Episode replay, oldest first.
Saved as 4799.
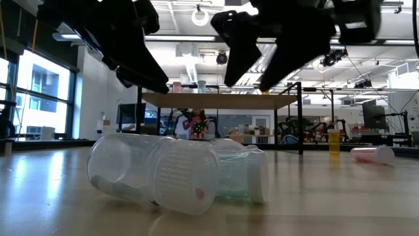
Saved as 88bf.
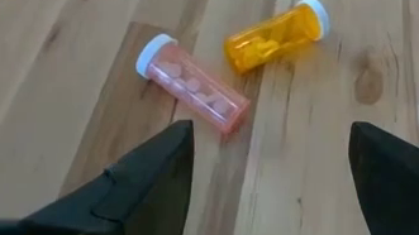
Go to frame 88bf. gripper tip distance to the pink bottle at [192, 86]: 12 centimeters
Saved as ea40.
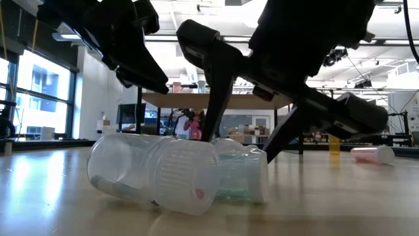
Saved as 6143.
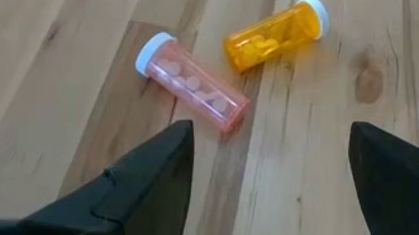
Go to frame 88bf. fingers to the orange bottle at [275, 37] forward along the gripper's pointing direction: 15 centimeters
